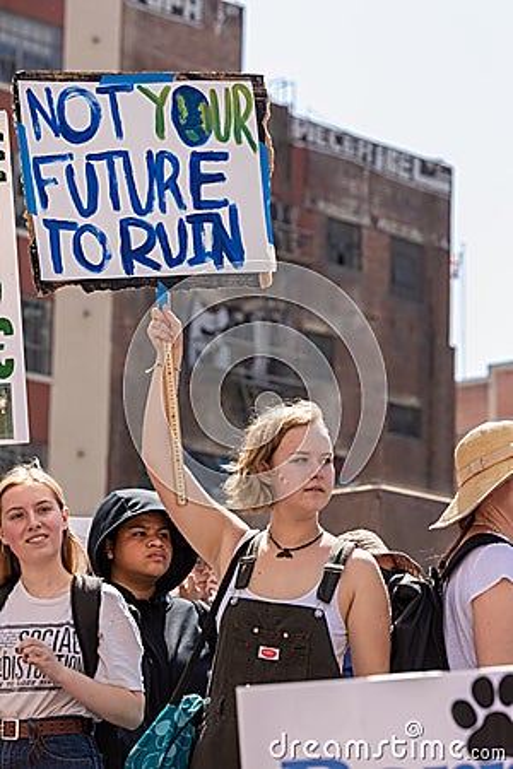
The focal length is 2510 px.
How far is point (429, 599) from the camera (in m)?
6.037
